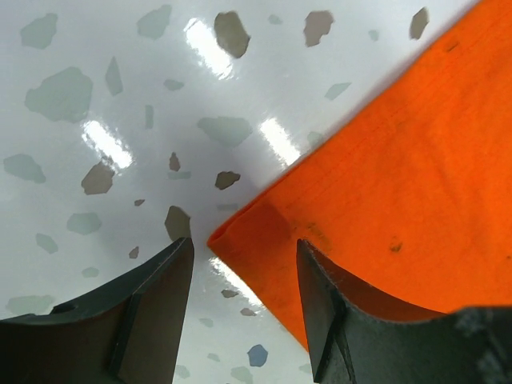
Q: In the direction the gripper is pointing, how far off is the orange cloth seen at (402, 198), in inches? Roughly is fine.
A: around 1 inch
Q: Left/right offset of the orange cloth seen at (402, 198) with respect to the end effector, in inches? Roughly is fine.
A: right by 3 inches
